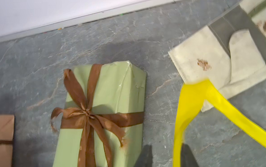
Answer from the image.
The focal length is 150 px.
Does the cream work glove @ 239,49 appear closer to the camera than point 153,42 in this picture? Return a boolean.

True

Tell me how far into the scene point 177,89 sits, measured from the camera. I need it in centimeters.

About 28.4 cm.

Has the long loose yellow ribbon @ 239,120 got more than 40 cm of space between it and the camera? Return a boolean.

False

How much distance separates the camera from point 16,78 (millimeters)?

About 494 mm.

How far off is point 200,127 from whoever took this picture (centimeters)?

About 25.4 cm.

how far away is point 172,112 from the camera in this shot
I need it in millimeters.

About 281 mm.

